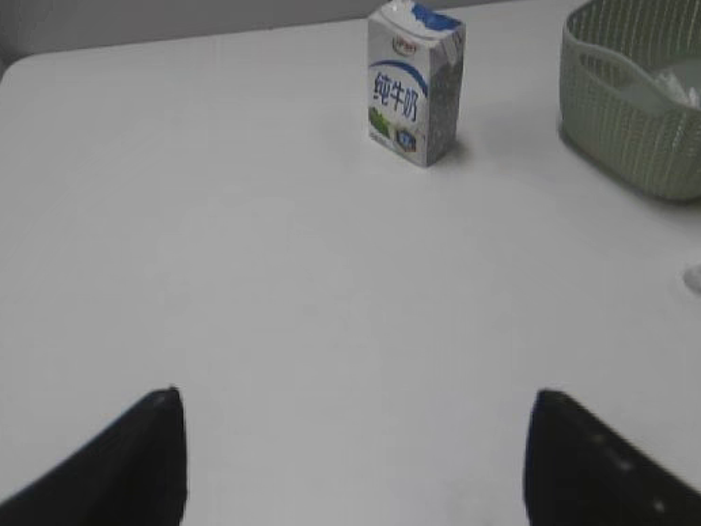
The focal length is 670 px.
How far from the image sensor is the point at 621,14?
53.1cm

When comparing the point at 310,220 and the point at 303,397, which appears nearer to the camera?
the point at 303,397

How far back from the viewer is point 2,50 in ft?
2.11

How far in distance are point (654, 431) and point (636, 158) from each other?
0.19 metres

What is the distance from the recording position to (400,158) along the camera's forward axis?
0.52 m

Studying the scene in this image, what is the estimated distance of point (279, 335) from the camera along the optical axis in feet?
1.35

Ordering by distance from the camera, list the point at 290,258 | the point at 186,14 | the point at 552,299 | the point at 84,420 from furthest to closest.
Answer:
the point at 186,14
the point at 290,258
the point at 552,299
the point at 84,420

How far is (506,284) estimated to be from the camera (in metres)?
0.43

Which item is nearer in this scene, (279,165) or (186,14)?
(279,165)

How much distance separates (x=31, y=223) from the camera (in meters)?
0.49

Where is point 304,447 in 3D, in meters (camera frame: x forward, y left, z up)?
(0.361, 0.025, -0.100)

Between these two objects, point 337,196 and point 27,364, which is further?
point 337,196

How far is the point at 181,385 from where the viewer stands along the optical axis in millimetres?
391

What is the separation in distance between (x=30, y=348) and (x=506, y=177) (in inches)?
13.62

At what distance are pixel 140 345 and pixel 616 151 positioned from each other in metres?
0.34

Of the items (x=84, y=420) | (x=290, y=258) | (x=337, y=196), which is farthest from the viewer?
(x=337, y=196)

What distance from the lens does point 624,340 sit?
0.40m

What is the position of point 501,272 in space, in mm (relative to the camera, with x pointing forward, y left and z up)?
(436, -98, -6)

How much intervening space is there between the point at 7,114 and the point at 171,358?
0.33 metres

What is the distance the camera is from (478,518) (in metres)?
0.33

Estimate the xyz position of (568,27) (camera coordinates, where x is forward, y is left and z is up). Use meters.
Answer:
(0.474, -0.152, 0.165)

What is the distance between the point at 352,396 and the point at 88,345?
0.17 meters

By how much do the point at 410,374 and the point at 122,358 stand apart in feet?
0.57
